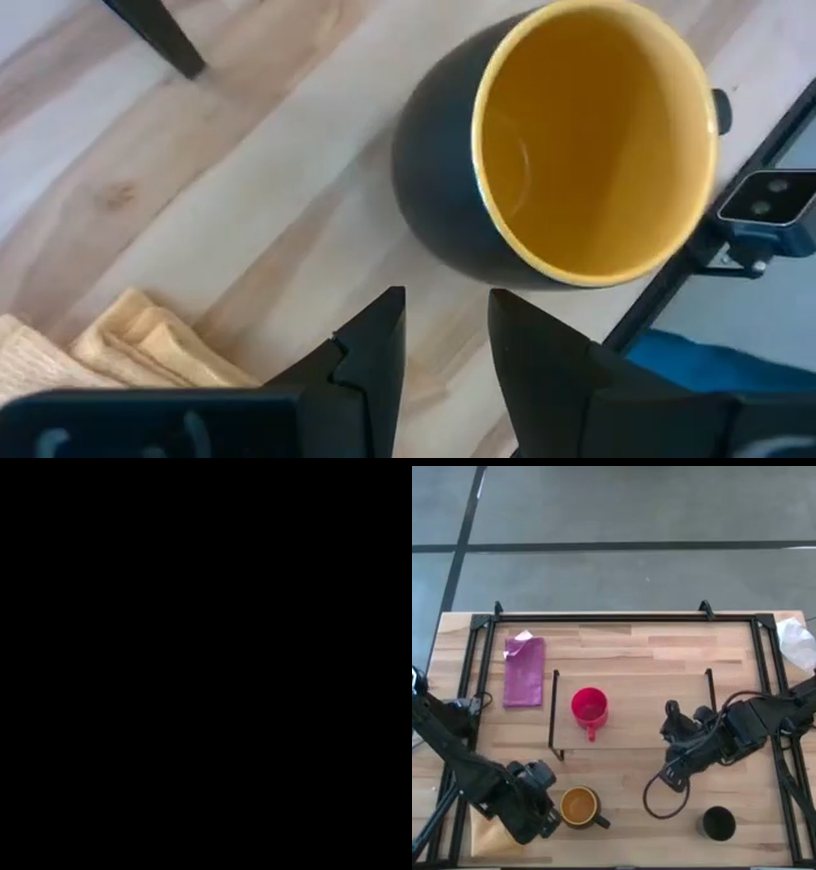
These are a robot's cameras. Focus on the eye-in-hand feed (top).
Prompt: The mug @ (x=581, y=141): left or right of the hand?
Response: Right.

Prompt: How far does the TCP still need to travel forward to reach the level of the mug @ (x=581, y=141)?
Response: 8 centimetres.

